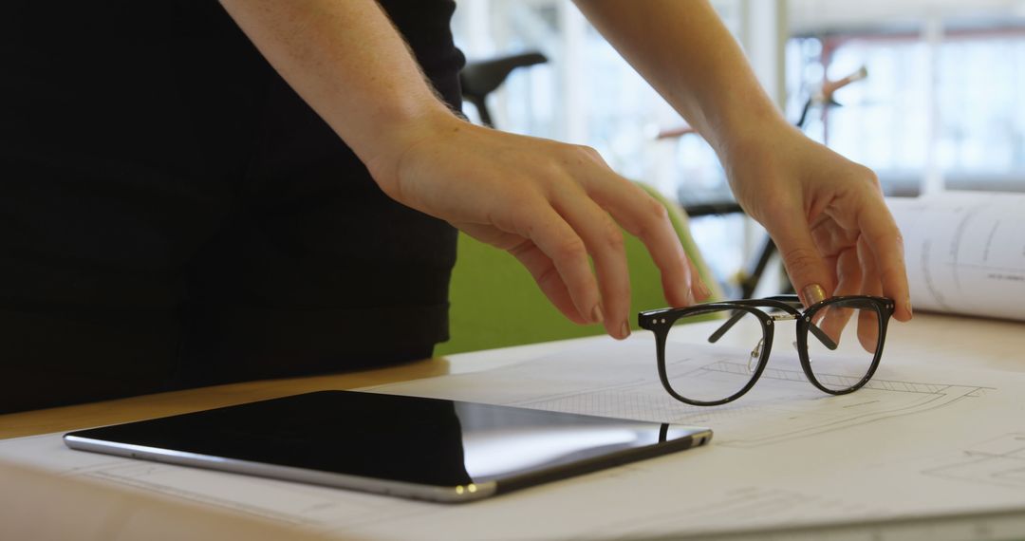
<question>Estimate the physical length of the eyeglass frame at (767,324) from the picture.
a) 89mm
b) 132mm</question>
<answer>b</answer>
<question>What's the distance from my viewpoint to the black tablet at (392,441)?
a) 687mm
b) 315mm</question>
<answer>a</answer>
